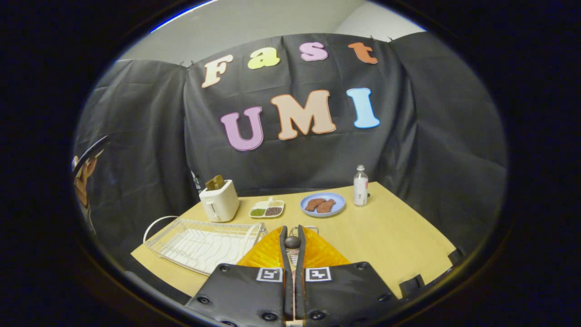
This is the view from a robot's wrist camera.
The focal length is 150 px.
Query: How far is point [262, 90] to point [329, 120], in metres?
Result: Roughly 0.462 meters.
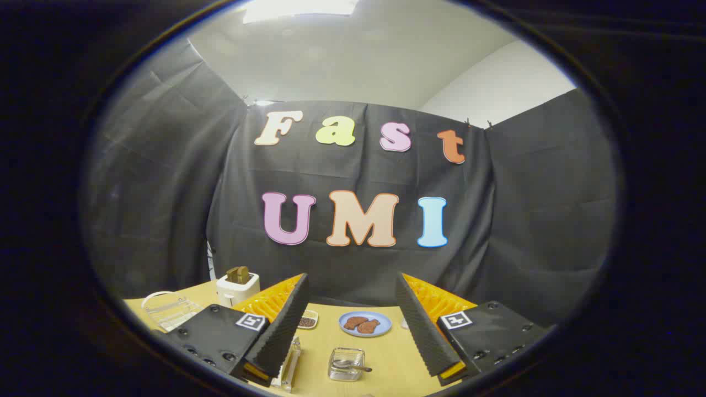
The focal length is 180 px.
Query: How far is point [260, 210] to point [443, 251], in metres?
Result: Roughly 0.984 meters.
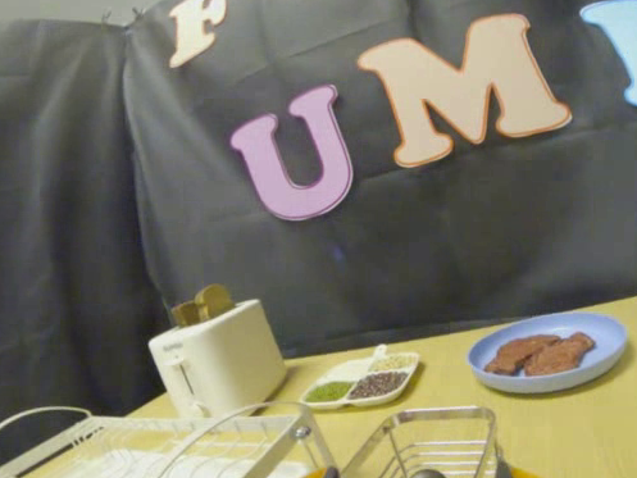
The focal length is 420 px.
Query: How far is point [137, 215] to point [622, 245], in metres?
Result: Roughly 1.156 meters.
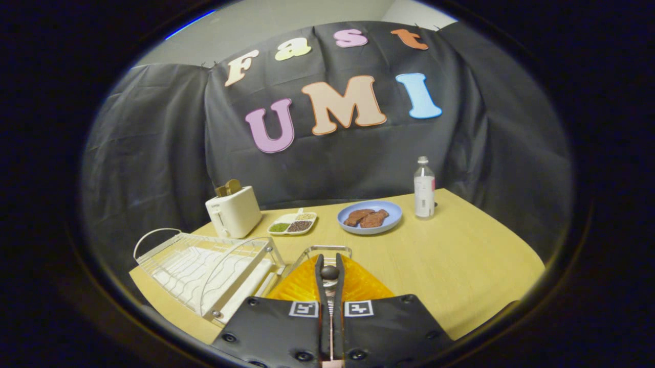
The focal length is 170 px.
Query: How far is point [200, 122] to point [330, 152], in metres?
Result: Roughly 0.922 meters.
